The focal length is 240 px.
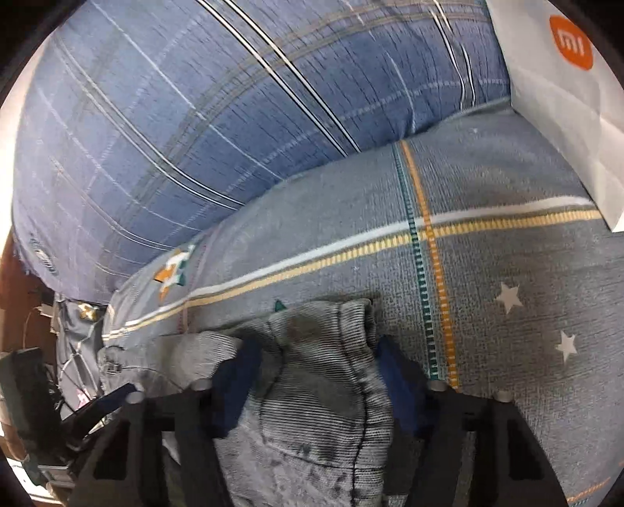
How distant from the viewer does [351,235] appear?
17.6 cm

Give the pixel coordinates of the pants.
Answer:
[312,390]

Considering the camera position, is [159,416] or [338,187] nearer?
[159,416]

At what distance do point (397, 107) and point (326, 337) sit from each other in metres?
0.197

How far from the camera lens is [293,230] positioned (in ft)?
0.688

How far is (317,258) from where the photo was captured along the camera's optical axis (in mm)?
183

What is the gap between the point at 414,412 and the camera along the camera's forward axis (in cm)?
6.7

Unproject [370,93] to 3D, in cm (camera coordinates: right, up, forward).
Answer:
(4.6, 15.0, 15.4)

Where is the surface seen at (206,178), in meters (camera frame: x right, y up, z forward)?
(-0.117, 0.102, 0.225)

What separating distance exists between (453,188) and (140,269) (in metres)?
0.489

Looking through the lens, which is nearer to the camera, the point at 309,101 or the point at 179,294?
the point at 309,101

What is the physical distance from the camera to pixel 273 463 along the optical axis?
0.111 metres

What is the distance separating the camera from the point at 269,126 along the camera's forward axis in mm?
180

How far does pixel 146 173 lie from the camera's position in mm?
206

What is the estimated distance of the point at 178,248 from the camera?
0.325m

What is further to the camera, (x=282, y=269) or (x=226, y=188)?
(x=226, y=188)

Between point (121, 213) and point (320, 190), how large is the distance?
0.278 meters

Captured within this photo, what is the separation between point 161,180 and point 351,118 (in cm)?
21.2
